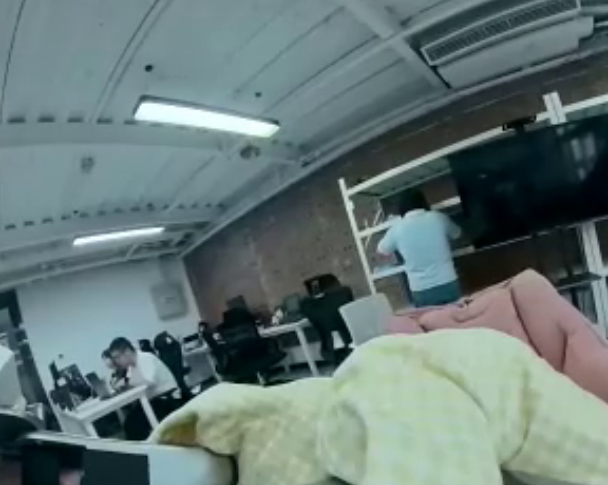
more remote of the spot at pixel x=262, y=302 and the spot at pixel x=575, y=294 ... The spot at pixel x=262, y=302.
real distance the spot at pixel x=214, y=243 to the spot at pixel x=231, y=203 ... 87 cm.
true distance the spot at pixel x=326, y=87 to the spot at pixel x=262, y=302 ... 326 cm.
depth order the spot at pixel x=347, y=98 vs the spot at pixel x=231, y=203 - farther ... The spot at pixel x=231, y=203.
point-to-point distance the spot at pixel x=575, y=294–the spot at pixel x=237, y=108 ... 337 cm.
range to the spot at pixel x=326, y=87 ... 321 cm.
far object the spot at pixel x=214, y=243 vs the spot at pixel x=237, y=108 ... The spot at pixel x=214, y=243.
